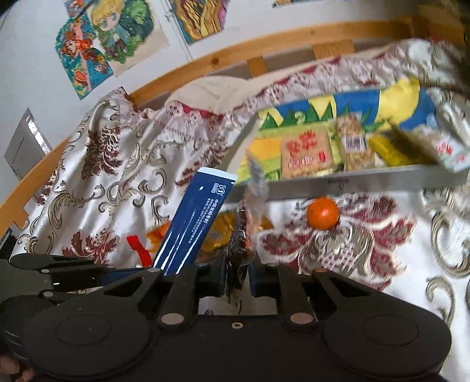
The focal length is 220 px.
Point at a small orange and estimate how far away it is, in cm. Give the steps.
Pixel: (322, 211)
Edges: (323, 197), (323, 230)
Apparent size = 230 − 197 = 33 px
Actual size ≈ 3.2 cm
Distance = focal length × actual size ÷ apparent size = 220 × 3.2 ÷ 33 = 21.3 cm
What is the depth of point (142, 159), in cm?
47.6
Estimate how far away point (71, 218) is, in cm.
34.9
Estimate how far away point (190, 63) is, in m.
0.543
